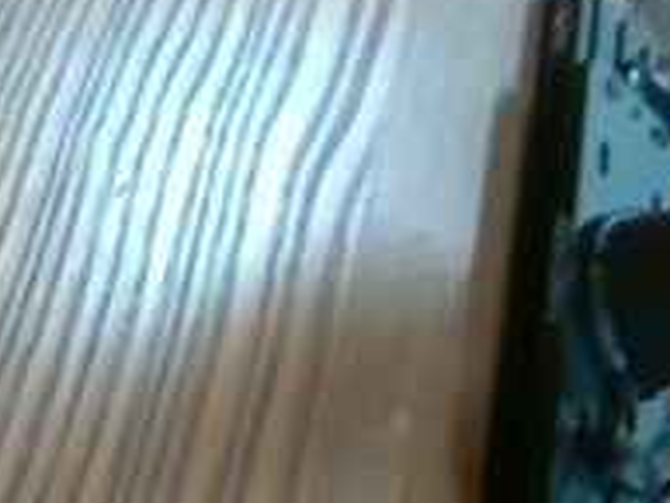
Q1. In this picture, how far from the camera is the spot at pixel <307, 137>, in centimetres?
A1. 36.5 centimetres.

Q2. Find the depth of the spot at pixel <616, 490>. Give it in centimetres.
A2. 39.9 centimetres.

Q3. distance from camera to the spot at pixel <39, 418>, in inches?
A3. 10.5 inches.

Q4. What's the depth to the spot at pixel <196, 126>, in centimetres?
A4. 32.7 centimetres.

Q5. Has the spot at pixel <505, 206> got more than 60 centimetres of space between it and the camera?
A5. No.

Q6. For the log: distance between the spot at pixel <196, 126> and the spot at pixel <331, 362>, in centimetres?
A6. 8.4 centimetres.

